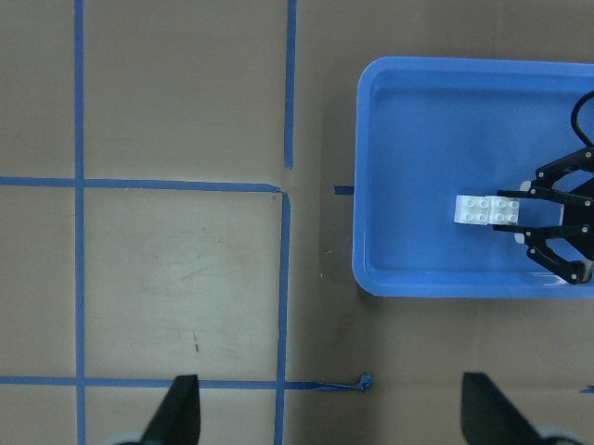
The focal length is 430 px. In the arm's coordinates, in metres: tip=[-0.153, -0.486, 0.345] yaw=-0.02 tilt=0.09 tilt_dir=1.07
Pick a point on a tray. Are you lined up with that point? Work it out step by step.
Tray: pixel (450, 127)
Where the gripper would land: (300, 261)
Error right in the image ≈ 0.179 m
Error up in the image ≈ 0.155 m
Image right, in the arm's axes = (cos(yaw), sin(yaw)) = (cos(-0.02), sin(-0.02)) = (1.000, -0.020)
Image up, in the arm's axes = (-sin(yaw), cos(yaw)) = (0.020, 1.000)
Move = error right × image right + error up × image up = 0.179 × (1.000, -0.020) + 0.155 × (0.020, 1.000) = (0.182, 0.151) m
Goal = tip + move = (-0.153, -0.486) + (0.182, 0.151) = (0.029, -0.335) m
Distance to move = √(0.182² + 0.151²) = 0.236 m
Lined up (within 0.02 m)? 0.236 ≥ 0.02, so no
